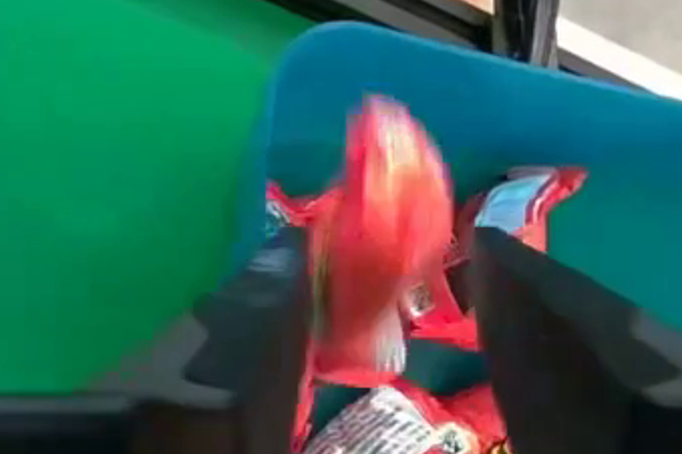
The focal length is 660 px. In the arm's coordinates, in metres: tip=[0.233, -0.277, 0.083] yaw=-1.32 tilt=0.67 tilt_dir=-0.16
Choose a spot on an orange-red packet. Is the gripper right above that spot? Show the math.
Orange-red packet: at (377, 254)
Spot straight below the gripper: (381, 271)
Error right in the image ≈ 0.000 m
Error up in the image ≈ 0.003 m
Image right, in the arm's axes = (cos(yaw), sin(yaw)) = (cos(-1.32), sin(-1.32)) = (0.248, -0.969)
Image up, in the arm's axes = (-sin(yaw), cos(yaw)) = (0.969, 0.248)
Move = error right · image right + error up · image up = 0.000 · (0.248, -0.969) + 0.003 · (0.969, 0.248) = (0.003, 0.001) m
New position = tip + move = (0.233, -0.277) + (0.003, 0.001) = (0.236, -0.276) m
Distance to move = √(0.003² + 0.001²) = 0.003 m
Lined up (within 0.02 m)? 0.003 < 0.02, so yes
